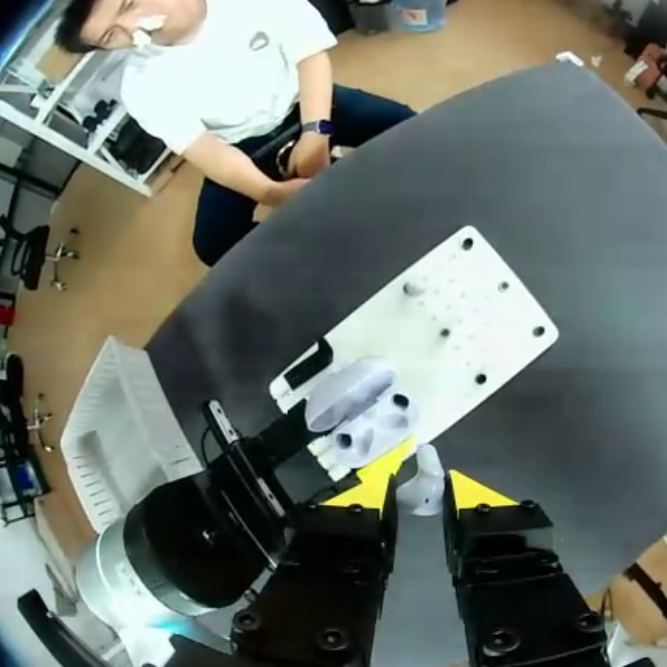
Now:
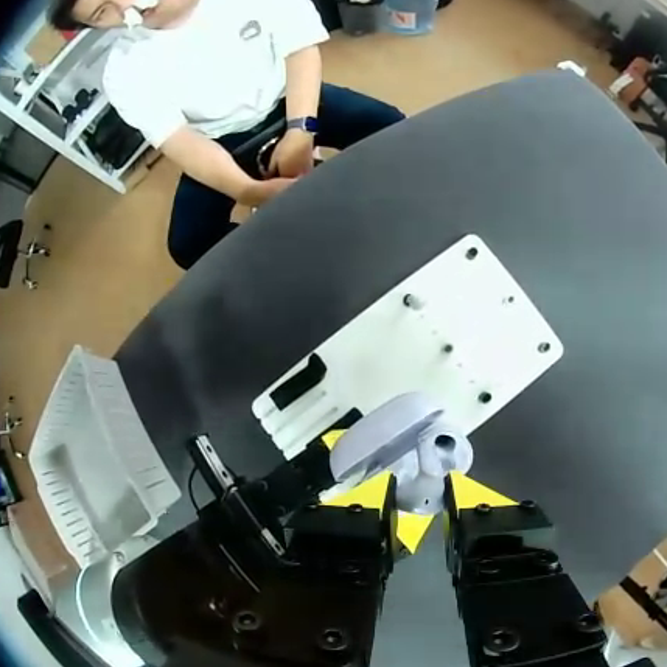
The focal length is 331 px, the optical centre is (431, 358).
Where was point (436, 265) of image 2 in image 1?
[434, 255]
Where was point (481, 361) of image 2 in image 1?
[477, 344]
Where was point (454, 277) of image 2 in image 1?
[451, 266]
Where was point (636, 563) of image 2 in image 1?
[641, 554]
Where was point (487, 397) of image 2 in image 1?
[483, 378]
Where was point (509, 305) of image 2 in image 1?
[504, 291]
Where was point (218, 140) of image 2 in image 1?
[237, 145]
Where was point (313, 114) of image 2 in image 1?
[326, 117]
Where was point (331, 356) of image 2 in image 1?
[338, 341]
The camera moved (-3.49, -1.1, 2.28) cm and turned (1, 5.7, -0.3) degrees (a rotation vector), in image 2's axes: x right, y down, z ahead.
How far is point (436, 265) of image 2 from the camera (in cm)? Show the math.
Match in image 1: (434, 255)
Lens distortion: small
With the camera's turn undone = (434, 255) rotated by (-1, -5.7, 0.3) degrees = (402, 261)
Parallax in x = 402 - 436 = -34 px
Pixels from centre = 402 - 431 = -29 px
Depth = (focal length · move right - pixels from centre · move ahead) / parallax = (331 · (-3.49) - (-29) · 2.28) / (-34) = (-1155.19 - (-66.12)) / (-34) = -1089.07 / (-34) = 32.0 cm
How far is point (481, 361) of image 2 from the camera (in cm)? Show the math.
Match in image 1: (477, 344)
Lens distortion: small
With the camera's turn undone = (477, 344) rotated by (-1, -5.7, 0.3) degrees = (444, 350)
Parallax in x = 444 - 481 = -37 px
Pixels from centre = 444 - 431 = 13 px
Depth = (focal length · move right - pixels from centre · move ahead) / parallax = (331 · (-3.49) - 13 · 2.28) / (-37) = (-1155.19 - 29.64) / (-37) = -1184.83 / (-37) = 32.0 cm
